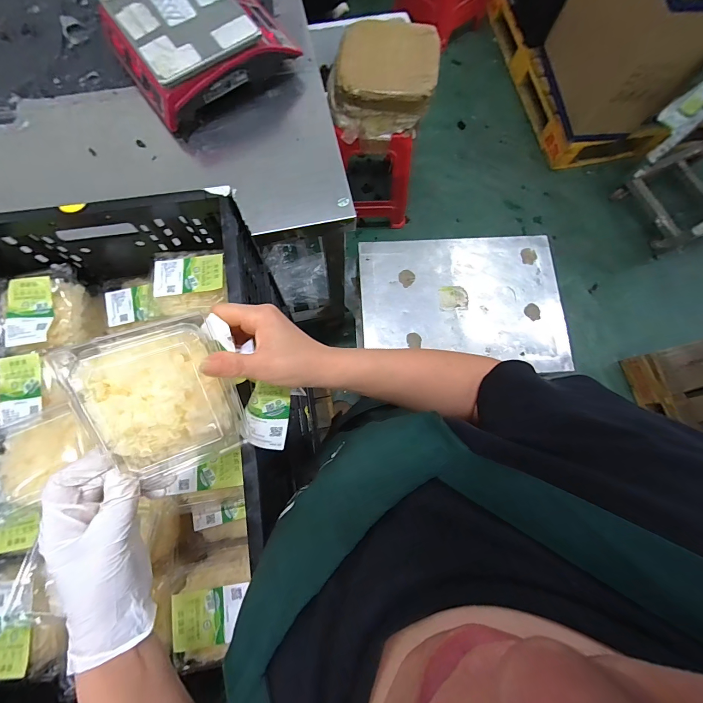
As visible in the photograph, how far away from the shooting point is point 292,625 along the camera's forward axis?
22.3 cm

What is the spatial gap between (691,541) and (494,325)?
0.792 m

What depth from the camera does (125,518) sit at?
272 millimetres

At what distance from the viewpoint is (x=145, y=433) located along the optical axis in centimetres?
27.8

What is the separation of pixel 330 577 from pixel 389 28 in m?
1.384

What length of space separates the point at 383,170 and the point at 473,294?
90.0 centimetres

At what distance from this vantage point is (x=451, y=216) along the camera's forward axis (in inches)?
61.73

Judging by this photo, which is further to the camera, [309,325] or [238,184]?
[309,325]

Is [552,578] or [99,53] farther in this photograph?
[99,53]

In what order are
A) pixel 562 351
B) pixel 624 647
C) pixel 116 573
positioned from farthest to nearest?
pixel 562 351
pixel 116 573
pixel 624 647

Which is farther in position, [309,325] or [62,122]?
[309,325]

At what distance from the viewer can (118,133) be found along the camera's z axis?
70.4 centimetres

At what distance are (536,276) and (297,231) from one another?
0.663 metres

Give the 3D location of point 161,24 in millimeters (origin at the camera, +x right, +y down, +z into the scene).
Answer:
(-363, -624, 638)

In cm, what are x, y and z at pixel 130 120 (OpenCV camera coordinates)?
(-47.0, -49.2, 71.3)

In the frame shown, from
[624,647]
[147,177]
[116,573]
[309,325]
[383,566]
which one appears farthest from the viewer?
[309,325]

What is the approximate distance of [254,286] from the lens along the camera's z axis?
1.786 ft

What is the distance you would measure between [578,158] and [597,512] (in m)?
1.923

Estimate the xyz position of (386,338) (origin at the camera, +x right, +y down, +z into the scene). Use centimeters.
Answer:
(9.3, -3.5, 88.3)

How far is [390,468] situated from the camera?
0.259 m

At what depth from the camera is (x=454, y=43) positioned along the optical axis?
1.822 m

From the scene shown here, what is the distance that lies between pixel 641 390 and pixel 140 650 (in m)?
1.774

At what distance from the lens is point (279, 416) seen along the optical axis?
344 millimetres
